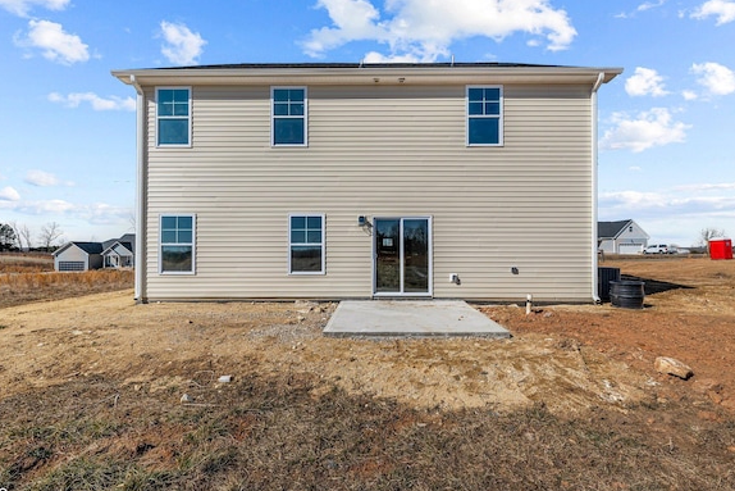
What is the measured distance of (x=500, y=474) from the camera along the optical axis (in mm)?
2623

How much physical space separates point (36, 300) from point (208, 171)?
713cm

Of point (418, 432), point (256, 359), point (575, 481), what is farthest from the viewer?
point (256, 359)

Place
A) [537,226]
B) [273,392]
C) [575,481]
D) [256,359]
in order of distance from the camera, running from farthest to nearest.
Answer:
1. [537,226]
2. [256,359]
3. [273,392]
4. [575,481]

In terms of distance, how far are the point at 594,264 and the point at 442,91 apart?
5486mm

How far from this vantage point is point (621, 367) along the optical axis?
14.7 ft

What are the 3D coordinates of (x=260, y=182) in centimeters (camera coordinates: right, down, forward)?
(-258, -152, 929)

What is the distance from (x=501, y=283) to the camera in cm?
906

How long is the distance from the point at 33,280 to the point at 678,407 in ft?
67.9

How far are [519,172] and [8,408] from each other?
31.1ft

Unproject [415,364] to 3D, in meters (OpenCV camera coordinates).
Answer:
(0.59, 1.45, 4.64)

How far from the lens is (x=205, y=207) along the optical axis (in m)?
9.29

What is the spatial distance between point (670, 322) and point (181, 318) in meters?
8.96

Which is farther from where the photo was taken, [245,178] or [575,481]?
[245,178]

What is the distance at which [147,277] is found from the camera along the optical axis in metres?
9.30

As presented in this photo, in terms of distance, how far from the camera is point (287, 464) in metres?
2.76

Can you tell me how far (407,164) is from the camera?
921 cm

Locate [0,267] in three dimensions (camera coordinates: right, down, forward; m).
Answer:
(-25.48, 1.50, 27.08)

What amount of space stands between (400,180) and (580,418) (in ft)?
22.0

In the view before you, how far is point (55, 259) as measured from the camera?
1113 inches

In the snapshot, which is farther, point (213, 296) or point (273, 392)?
point (213, 296)

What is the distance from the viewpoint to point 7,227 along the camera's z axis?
5191 centimetres
